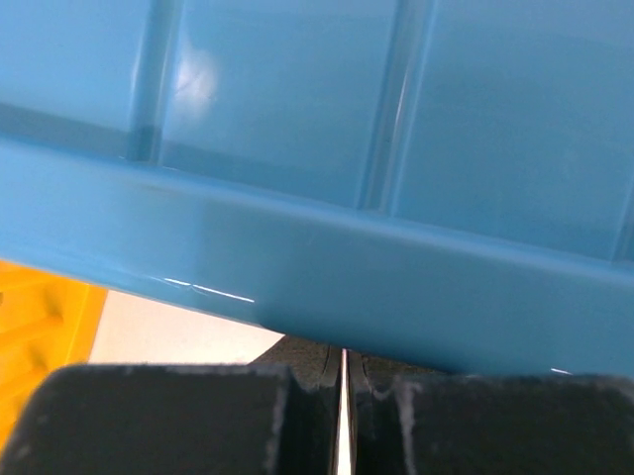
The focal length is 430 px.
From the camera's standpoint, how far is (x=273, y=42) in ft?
0.30

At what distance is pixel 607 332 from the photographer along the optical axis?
0.07 m

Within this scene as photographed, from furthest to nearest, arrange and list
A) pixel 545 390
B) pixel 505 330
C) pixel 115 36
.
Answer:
pixel 115 36, pixel 505 330, pixel 545 390

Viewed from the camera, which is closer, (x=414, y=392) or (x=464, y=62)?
(x=414, y=392)

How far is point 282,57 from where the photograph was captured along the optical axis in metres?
0.09

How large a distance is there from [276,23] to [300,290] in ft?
0.18

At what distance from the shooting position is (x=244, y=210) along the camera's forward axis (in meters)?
0.08

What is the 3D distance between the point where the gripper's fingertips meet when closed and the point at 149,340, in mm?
142

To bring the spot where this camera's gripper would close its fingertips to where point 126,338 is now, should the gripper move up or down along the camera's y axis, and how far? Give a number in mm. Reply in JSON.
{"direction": "down", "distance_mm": 39}

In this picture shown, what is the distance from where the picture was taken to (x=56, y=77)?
0.10m

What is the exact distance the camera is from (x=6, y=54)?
0.10 m

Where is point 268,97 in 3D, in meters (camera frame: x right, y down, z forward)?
(-0.010, -0.030, 0.092)

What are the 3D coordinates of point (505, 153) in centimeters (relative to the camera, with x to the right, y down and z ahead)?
(3.9, -1.7, 8.5)

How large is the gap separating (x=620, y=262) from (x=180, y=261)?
0.09 metres

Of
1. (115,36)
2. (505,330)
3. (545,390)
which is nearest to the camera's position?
(545,390)

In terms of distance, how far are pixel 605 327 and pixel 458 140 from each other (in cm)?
4.5

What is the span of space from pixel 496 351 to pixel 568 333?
0.043 ft

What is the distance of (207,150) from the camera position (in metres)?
0.10

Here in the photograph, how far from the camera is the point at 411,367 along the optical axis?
0.256 feet

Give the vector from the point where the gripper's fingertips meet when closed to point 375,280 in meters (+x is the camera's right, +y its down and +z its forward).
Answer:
(0.001, -0.009, -0.070)

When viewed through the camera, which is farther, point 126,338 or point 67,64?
point 126,338

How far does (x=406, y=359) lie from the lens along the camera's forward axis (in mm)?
80

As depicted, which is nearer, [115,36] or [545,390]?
[545,390]

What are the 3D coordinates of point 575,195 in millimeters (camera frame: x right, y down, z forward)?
(53, -9, 83)

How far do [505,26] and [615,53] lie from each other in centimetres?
2.2

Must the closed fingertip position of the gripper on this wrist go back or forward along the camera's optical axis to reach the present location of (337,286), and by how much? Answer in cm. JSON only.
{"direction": "back", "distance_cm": 6.9}
